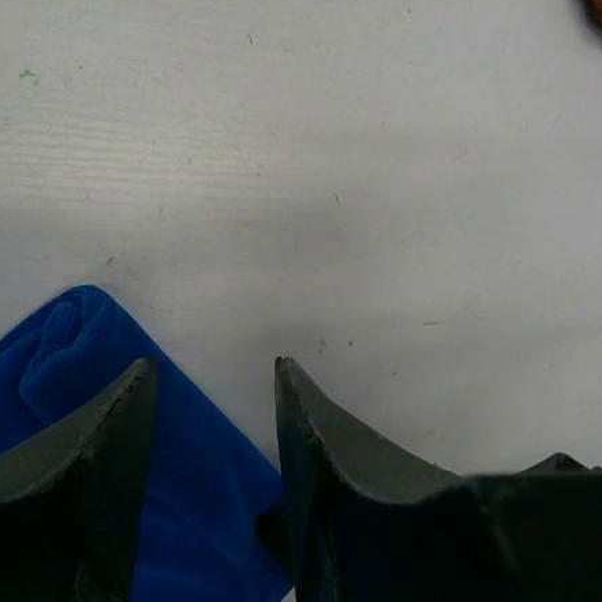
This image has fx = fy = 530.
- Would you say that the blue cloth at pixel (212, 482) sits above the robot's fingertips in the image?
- No.
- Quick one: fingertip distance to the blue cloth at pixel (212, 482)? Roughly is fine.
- Approximately 8 centimetres.
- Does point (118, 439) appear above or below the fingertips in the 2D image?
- Below.
